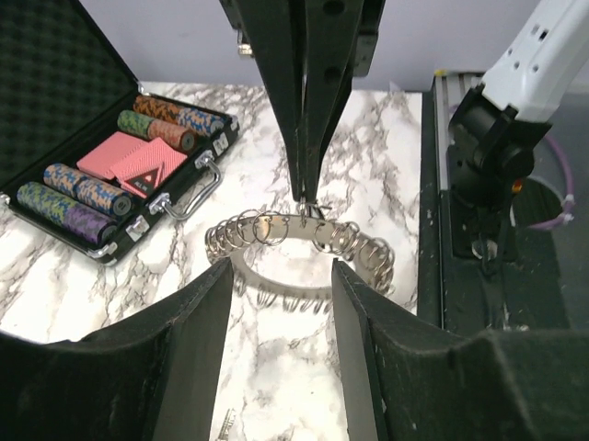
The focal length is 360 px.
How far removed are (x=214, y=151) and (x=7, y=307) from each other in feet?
1.089

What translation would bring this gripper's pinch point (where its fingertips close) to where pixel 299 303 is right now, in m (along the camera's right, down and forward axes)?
(0.009, 0.070, 0.258)

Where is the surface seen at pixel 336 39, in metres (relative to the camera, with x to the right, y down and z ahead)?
(0.016, -0.075, 0.144)

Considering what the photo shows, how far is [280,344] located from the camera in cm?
37.9

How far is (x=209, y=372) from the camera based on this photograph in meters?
0.109

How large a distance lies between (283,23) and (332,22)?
19 millimetres

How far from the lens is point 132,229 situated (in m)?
0.453

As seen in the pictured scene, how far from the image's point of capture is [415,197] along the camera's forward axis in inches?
19.29

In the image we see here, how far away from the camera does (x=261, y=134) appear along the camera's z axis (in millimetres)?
603

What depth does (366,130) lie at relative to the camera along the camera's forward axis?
0.586 m

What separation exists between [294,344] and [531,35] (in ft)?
1.225

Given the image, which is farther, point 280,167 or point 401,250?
point 280,167

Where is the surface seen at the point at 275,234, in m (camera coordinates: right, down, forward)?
(-0.013, 0.006, 0.224)

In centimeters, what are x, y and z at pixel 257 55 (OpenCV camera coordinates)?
(-1.7, -7.3, 15.5)

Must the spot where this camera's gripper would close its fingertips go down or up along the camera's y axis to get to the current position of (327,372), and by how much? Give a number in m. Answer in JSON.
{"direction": "down", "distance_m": 0.129}

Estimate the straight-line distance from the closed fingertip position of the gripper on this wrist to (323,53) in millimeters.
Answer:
92

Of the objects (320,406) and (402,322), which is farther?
(320,406)

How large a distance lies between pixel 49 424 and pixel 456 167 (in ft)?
1.757

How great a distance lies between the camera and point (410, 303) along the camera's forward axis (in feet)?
1.298

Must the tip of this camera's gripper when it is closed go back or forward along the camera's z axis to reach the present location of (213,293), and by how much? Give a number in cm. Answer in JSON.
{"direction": "back", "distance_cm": 3.7}

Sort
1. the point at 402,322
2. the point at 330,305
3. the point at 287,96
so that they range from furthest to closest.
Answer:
the point at 330,305 → the point at 287,96 → the point at 402,322

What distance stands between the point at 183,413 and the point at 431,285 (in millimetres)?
373

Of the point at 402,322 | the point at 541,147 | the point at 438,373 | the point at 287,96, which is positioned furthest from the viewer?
the point at 541,147

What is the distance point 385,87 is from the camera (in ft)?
2.309

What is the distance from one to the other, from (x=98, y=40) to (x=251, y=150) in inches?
12.65

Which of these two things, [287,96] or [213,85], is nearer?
[287,96]

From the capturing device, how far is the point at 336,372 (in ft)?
1.173
